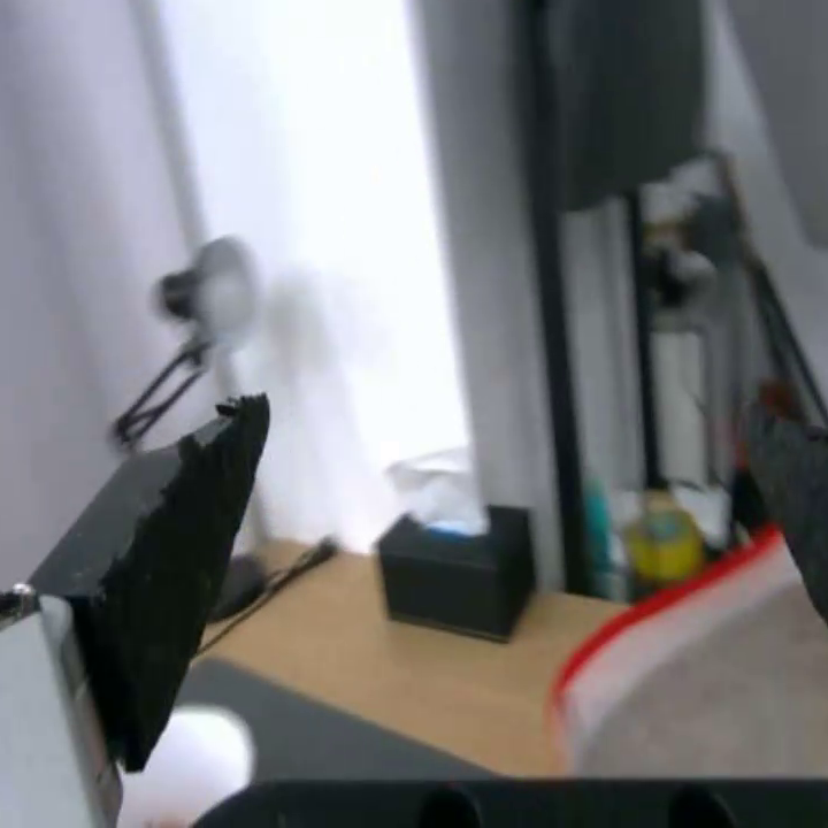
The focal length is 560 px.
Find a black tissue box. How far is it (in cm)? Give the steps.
Location: (449, 582)
Opposite edges: (384, 584), (533, 569)
Size in pixels = √((533 - 384)² + (584 - 569)²) = 150 px
Real size ≈ 21.6 cm
Depth = focal length × real size / size in pixels = 560 × 21.6 / 150 = 80.6 cm
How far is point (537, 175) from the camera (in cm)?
77.1
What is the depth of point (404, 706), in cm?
69.0
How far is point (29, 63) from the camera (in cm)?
113.1
